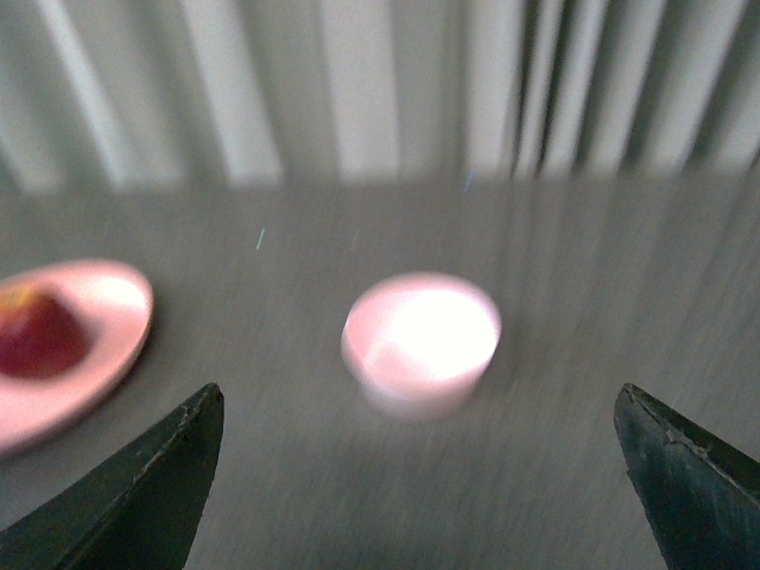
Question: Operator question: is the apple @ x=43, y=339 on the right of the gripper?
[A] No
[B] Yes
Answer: [A] No

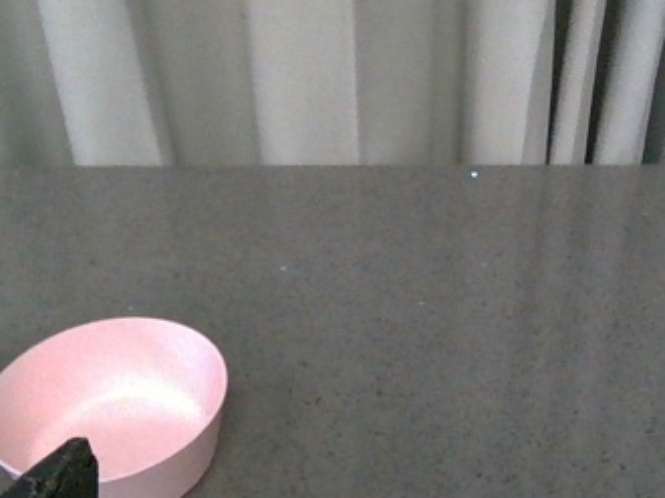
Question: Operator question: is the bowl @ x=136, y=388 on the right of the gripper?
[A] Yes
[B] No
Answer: [B] No

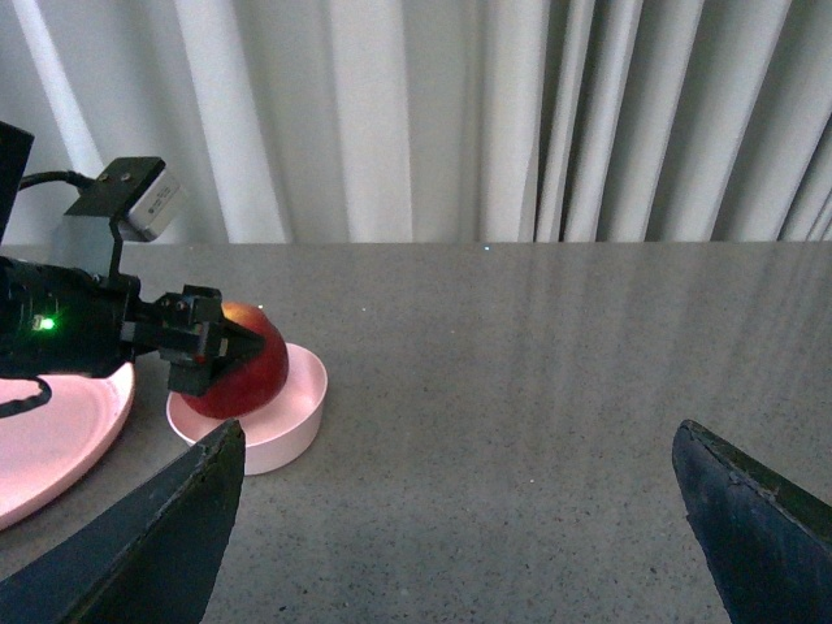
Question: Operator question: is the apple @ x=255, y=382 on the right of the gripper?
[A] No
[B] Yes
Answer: [A] No

